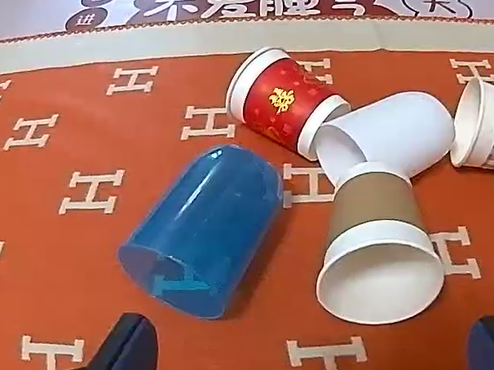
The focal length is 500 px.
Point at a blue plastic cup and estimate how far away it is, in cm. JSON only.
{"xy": [193, 248], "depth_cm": 27.3}
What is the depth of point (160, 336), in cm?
29.3
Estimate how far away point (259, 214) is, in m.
0.317
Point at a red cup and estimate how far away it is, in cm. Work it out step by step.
Pixel: (279, 101)
Edge pixels: (260, 133), (306, 72)
Size in pixels = sqrt((306 - 260)^2 + (133 - 72)^2) = 76 px
Real size: about 5.9 cm
Distance = focal length * real size / size in pixels = 500 * 5.9 / 76 = 38.8 cm
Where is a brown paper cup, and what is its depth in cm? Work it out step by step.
Pixel: (383, 274)
Edge pixels: (371, 324), (402, 175)
Size in pixels = sqrt((402 - 371)^2 + (324 - 175)^2) = 152 px
Real size: about 9.6 cm
Distance = focal length * real size / size in pixels = 500 * 9.6 / 152 = 31.6 cm
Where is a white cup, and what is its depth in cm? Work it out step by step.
Pixel: (406, 130)
Edge pixels: (322, 167), (451, 118)
Size in pixels = sqrt((451 - 322)^2 + (167 - 118)^2) = 138 px
Real size: about 10.7 cm
Distance = focal length * real size / size in pixels = 500 * 10.7 / 138 = 38.8 cm
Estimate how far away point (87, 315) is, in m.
0.299
